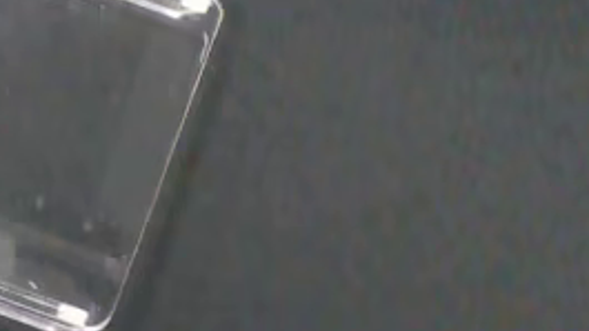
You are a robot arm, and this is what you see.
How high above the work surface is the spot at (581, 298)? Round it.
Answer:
approx. 0 cm
